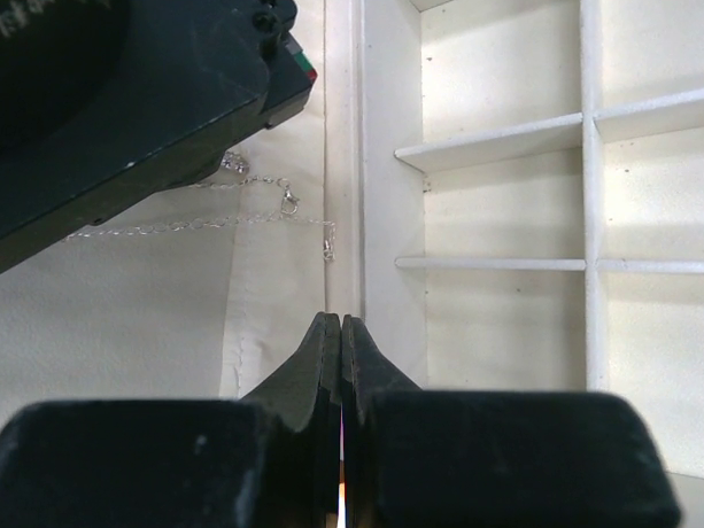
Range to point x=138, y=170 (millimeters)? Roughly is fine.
64
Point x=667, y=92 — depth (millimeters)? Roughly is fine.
181
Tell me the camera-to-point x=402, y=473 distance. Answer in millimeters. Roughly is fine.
32
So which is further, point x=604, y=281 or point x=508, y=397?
point x=604, y=281
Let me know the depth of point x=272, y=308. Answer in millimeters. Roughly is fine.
178
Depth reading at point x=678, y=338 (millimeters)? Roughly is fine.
175
